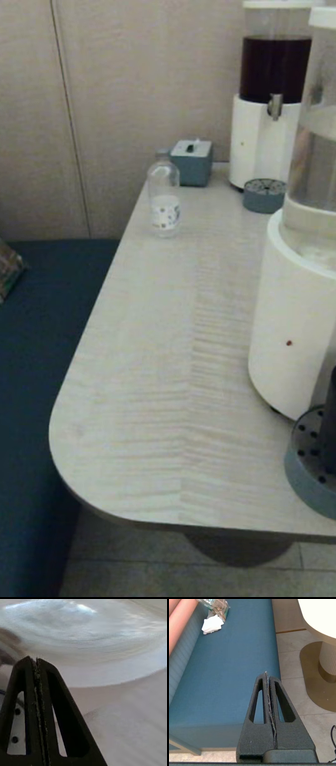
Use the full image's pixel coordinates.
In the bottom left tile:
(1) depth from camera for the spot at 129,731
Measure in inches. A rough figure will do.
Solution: 15
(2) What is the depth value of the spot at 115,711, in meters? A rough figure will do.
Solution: 0.39
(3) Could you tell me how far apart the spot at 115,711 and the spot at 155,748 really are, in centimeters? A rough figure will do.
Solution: 6
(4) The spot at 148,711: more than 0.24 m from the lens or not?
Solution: yes
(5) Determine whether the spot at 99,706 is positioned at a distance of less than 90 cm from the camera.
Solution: yes
